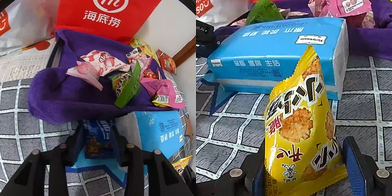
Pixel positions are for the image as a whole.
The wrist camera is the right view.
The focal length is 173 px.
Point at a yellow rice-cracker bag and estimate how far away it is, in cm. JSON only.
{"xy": [300, 127], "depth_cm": 8.9}
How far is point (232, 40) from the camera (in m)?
0.189
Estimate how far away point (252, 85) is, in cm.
18.7
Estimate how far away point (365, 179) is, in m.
0.070
